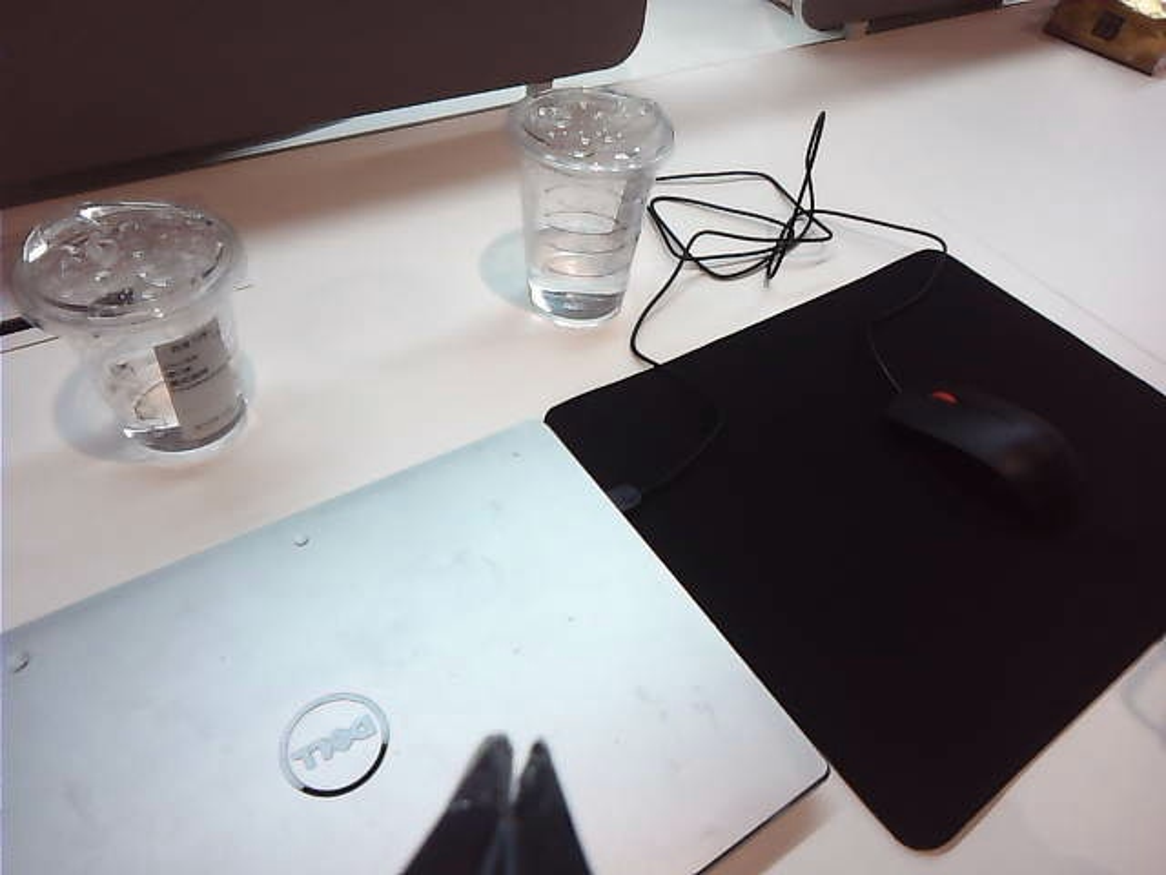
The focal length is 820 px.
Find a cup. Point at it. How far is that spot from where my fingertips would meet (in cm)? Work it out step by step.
Where the fingertips would meet: pixel (517, 771), depth ≈ 9.5 cm
Cup: pixel (593, 144), depth ≈ 46.2 cm
Forward = object depth - fingertip depth = 46.2 - 9.5 = 36.7 cm
Right of the fingertips ≈ 0.6 cm
Down from the fingertips ≈ -20.2 cm
Distance = sqrt(forward^2 + right^2 + down^2) = sqrt(36.7^2 + 0.6^2 + (-20.2)^2) = 41.9 cm
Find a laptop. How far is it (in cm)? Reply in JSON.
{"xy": [277, 702], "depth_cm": 33.3}
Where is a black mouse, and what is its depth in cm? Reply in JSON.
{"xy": [1030, 456], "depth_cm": 44.8}
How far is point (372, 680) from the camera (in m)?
0.343
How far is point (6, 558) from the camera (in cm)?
38.8
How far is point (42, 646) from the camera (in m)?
0.339
